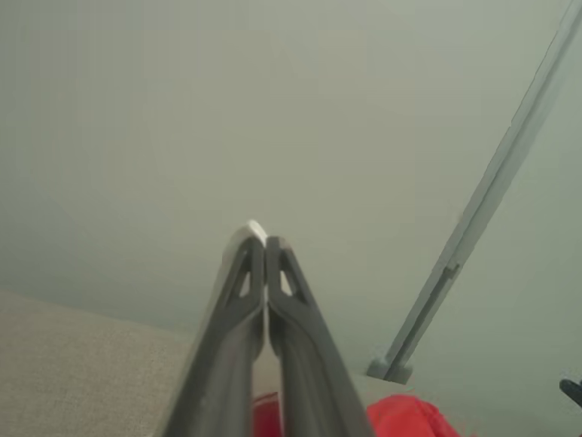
| distance from camera to the spot at (579, 117) | 0.75 metres |
| greater camera distance (the spot at (51, 123), the spot at (373, 185)) | the spot at (373, 185) |
| the spot at (191, 306) compared to the spot at (90, 195), nearer | the spot at (90, 195) |
| the spot at (348, 58) camera distance | 0.63 metres |
| distance between the spot at (563, 276) and the spot at (90, 195) | 1.01 metres |
| distance from camera to the spot at (563, 276) | 0.87 metres |
| measured distance the spot at (373, 185) to the spot at (348, 58) | 0.23 metres |
